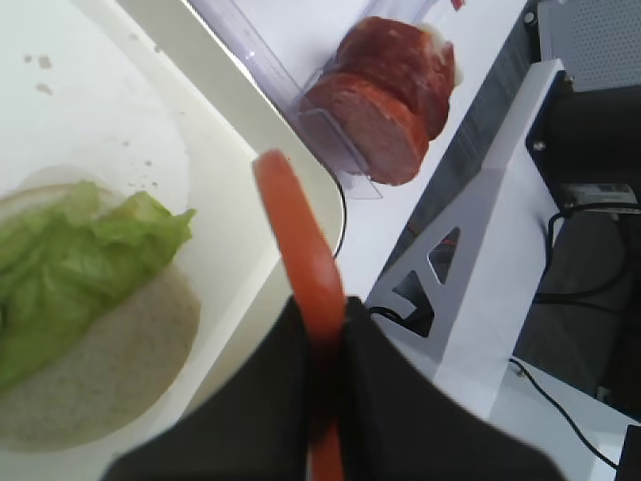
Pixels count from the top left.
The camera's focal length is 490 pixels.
Query: Measure how far the point at (x=134, y=179) and the point at (x=84, y=194) are from each other. Report lengths in centimetres.
Result: 3.3 cm
Query: Measure how far the point at (x=591, y=335) and the point at (x=328, y=38) are from each other. Report lengths in centimetres.
Result: 280.7 cm
Query: Measure how far the point at (x=49, y=121) and the point at (x=142, y=428) are from each other. Report lengths in centimetres.
Result: 12.3 cm
Query: Tell which is farther away: the point at (x=142, y=428) or the point at (x=84, y=194).
Result: the point at (x=142, y=428)
Query: Depth to the point at (x=591, y=335), please. Report lengths in centimetres.
Result: 258.3 cm
Query: Please tell me the depth of the point at (x=328, y=38) as seen from the camera. Report lengths in centimetres.
Result: 25.8 cm
Query: What's the depth of the point at (x=49, y=121) in this frame (centimetres)?
Result: 17.1 cm
Query: Guess how far the point at (x=576, y=461) is from the lens. Report lengths in centimetres.
Result: 48.7 cm
